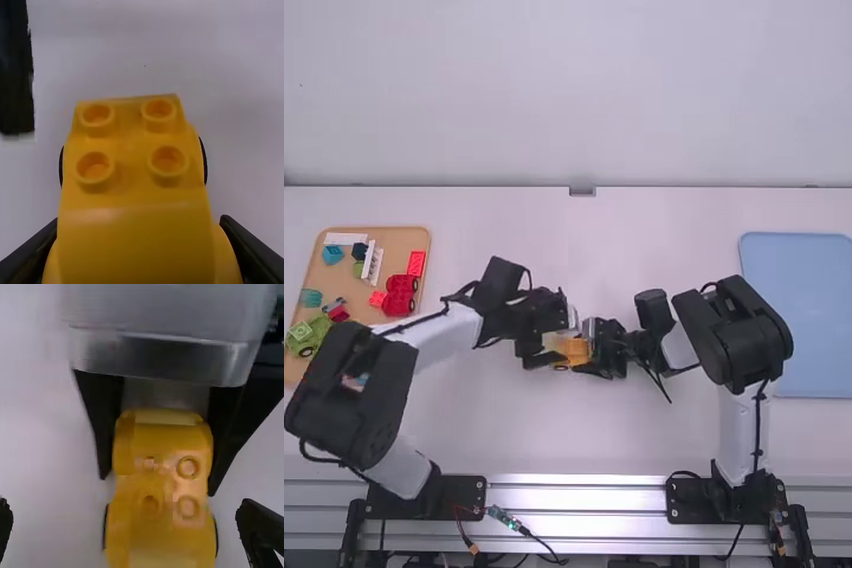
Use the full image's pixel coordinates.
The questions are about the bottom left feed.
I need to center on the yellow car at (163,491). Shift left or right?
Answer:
right
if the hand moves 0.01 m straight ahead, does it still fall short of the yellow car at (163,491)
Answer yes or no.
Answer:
Yes.
